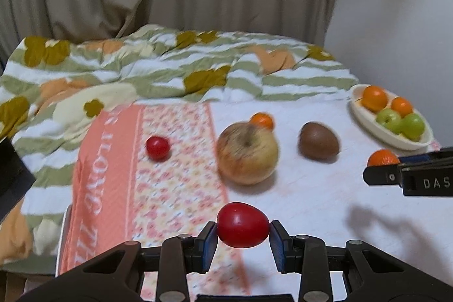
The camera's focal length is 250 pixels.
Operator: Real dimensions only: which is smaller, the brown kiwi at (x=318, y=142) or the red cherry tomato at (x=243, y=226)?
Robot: The red cherry tomato.
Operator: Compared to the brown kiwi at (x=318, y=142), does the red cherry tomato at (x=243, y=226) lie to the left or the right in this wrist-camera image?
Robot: Left.
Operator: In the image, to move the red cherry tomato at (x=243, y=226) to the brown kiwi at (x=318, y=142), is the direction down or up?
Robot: Up.
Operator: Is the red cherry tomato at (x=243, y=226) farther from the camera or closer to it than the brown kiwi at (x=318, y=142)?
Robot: Closer.
